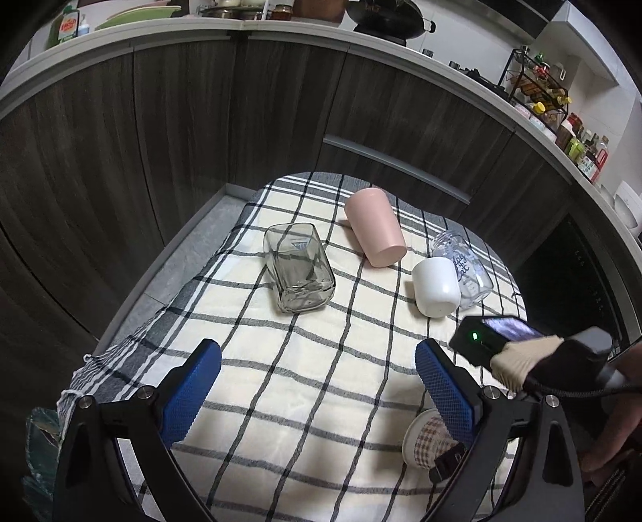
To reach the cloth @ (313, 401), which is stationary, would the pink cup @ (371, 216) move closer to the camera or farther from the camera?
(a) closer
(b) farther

(a)

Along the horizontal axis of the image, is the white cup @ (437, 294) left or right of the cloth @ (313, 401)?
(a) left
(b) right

(b)

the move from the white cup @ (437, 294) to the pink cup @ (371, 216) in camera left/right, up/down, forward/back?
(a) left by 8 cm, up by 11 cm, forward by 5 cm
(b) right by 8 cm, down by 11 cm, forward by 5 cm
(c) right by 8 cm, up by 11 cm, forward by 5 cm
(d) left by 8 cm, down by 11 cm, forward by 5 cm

(a)

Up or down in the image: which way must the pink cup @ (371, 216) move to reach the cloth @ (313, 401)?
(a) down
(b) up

(a)

